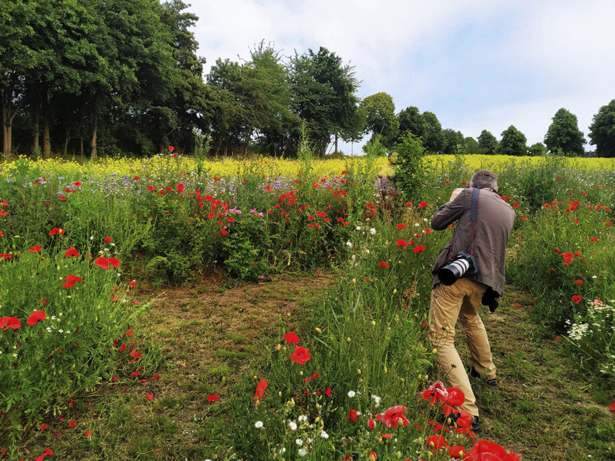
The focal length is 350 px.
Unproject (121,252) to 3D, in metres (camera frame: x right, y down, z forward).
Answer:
(-2.09, 0.25, 3.93)

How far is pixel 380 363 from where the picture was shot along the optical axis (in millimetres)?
2052

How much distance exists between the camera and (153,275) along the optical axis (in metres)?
4.46

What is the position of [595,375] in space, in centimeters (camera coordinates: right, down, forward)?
(261, 132, 325)

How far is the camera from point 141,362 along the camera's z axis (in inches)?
112

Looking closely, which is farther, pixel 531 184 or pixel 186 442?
pixel 531 184

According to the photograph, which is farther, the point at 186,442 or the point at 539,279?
the point at 539,279

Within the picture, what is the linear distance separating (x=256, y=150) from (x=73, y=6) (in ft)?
57.3

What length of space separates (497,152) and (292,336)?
47.5 m

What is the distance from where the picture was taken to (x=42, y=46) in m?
19.0

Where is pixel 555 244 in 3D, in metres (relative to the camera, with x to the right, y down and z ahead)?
(3.35, 0.19, 4.83)

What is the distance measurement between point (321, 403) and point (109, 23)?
28438 millimetres

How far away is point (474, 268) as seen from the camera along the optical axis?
2.71 m

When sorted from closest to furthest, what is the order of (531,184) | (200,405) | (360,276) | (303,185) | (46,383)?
(46,383) → (200,405) → (360,276) → (303,185) → (531,184)

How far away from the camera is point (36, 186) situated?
4.27 metres

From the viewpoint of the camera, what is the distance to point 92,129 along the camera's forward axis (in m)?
23.9

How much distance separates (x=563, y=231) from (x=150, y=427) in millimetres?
5351

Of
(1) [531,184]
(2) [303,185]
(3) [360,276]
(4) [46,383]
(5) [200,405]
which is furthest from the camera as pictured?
(1) [531,184]

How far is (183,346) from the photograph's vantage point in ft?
10.4

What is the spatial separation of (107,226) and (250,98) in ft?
100

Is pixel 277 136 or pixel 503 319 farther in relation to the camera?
pixel 277 136

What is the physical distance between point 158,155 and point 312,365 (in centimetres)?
610

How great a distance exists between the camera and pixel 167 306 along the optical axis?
3883 millimetres
